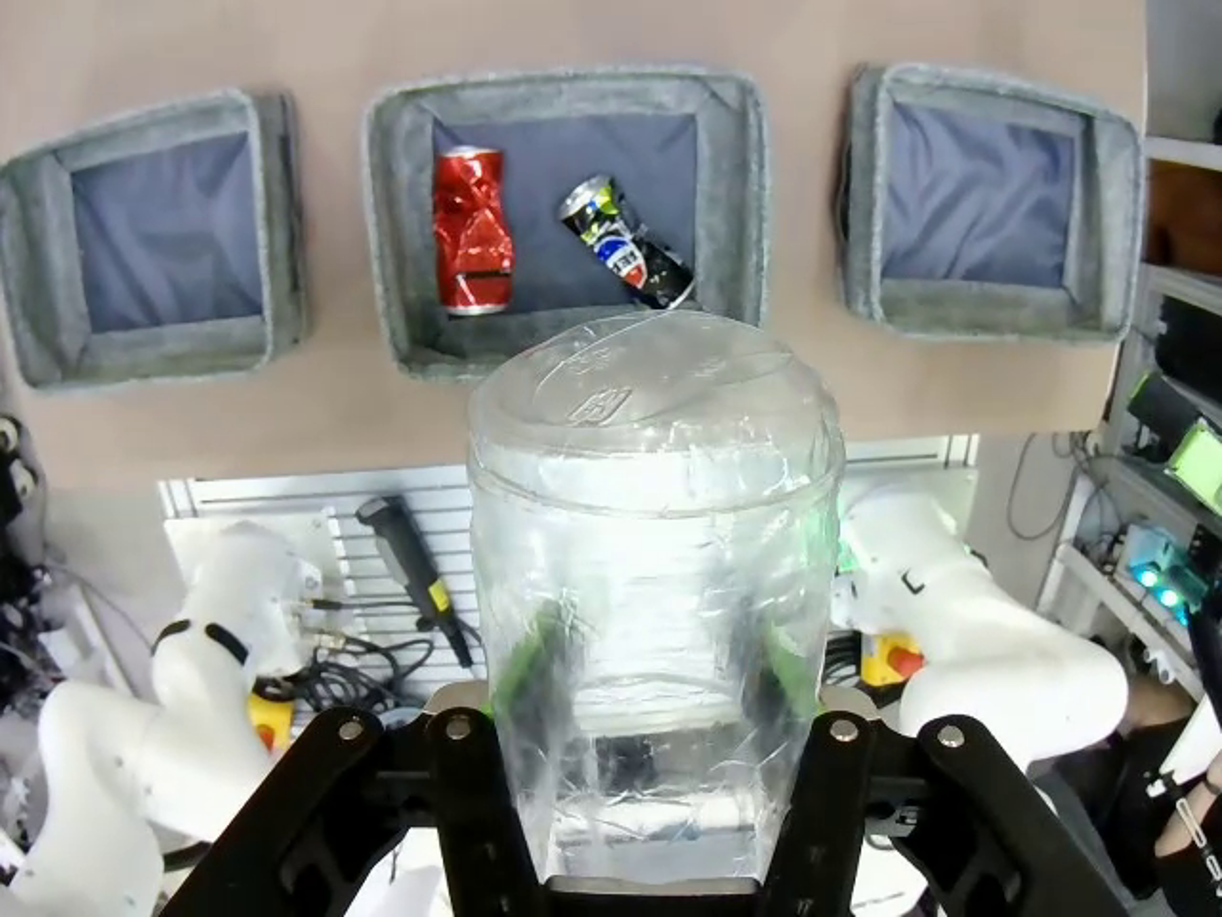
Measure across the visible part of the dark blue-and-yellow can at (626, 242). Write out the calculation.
Physical span ≈ 11.8 cm
Edge pixels: (575, 188), (683, 301)
Apparent span = √((683 - 575)² + (301 - 188)²) = 156 px
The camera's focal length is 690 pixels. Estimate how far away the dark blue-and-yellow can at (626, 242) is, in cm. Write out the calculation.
Depth = focal length · physical span / apparent span = 690 · 11.8 / 156 = 52.2 cm
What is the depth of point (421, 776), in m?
0.103
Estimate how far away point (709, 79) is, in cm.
44.7
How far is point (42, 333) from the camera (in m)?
0.474
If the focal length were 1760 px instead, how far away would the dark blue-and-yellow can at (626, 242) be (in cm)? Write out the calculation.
Depth = focal length · physical span / apparent span = 1760 · 11.8 / 156 = 133.1 cm
